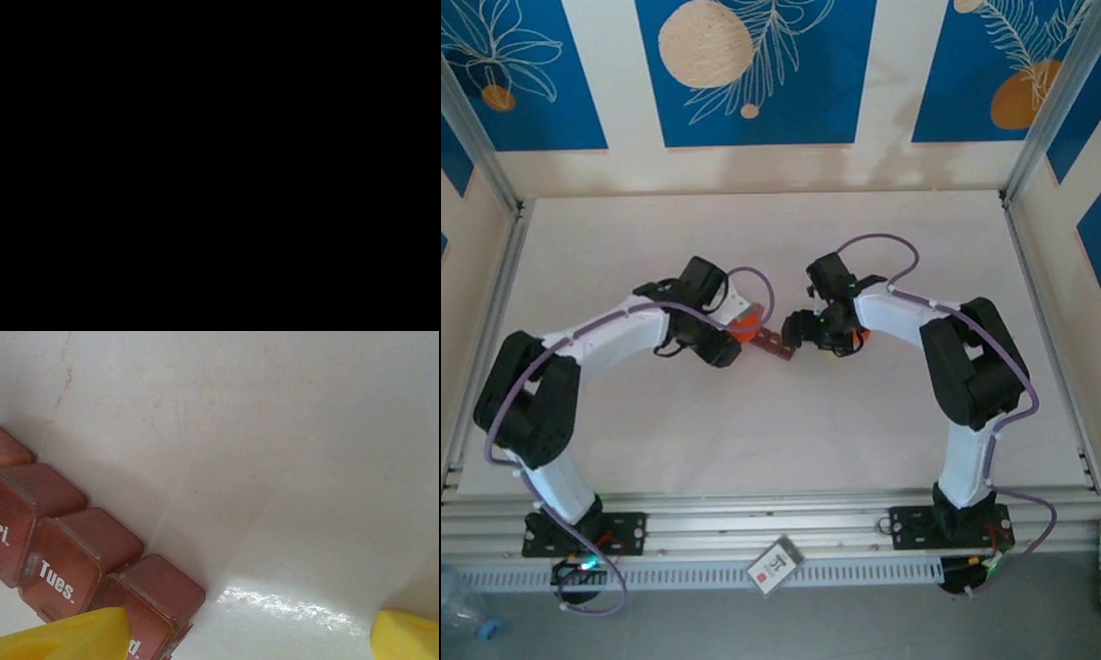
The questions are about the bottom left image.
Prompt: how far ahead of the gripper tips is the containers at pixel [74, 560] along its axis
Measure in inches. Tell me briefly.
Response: About 0.4 in, forward only.

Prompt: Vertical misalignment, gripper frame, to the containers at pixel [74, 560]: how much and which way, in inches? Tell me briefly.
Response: Shift 0.6 in up to line up.

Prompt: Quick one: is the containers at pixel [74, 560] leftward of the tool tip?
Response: yes

